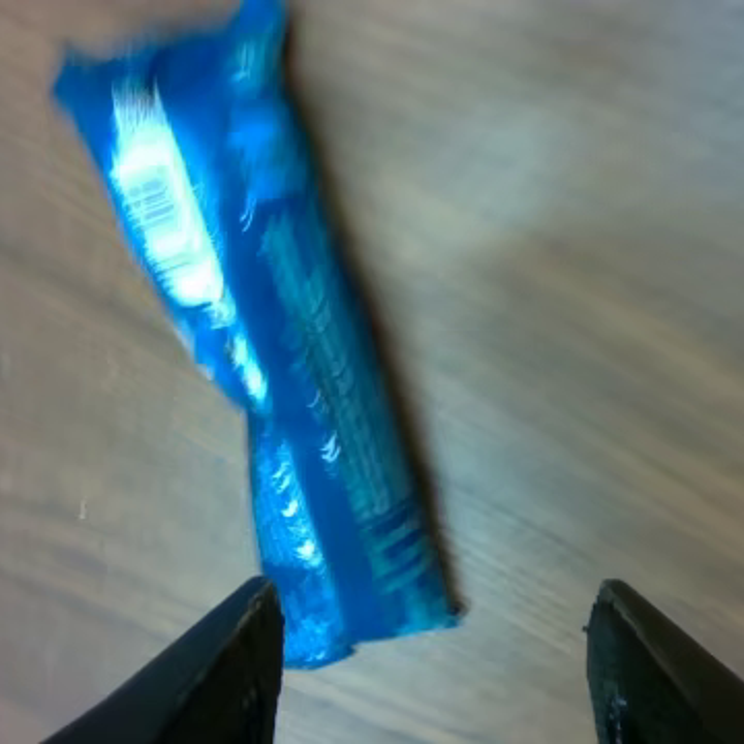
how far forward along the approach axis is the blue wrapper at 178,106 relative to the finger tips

10.4 centimetres

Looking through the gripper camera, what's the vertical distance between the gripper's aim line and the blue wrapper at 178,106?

Up by 6.2 centimetres

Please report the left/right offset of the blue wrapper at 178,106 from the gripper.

Left by 6.3 centimetres

